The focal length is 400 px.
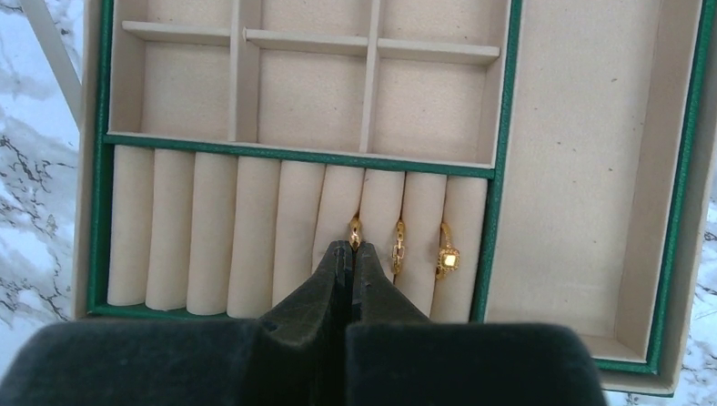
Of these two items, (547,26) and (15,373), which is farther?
(547,26)

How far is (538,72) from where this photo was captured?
0.496 ft

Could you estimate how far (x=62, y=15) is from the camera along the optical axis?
20.4 centimetres

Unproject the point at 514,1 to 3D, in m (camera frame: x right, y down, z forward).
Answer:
(0.054, -0.070, 0.133)

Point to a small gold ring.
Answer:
[354,227]

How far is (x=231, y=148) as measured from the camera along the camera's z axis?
5.72 inches

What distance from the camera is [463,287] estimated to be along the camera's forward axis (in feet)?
0.47

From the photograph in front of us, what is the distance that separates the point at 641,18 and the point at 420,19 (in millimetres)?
84

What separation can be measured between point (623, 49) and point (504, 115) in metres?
0.06

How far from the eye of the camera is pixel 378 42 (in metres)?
0.14

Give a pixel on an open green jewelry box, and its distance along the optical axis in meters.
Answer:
(500,163), 0.138 meters

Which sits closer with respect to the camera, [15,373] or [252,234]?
[15,373]

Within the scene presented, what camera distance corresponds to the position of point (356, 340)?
0.107 ft

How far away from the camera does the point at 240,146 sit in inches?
5.72

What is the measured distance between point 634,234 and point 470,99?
0.08 metres

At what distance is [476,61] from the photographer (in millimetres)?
144

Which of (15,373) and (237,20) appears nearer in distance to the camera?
(15,373)

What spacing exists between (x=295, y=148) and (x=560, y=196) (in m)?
0.11

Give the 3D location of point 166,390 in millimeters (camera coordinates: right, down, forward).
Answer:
(-15, 14, 31)
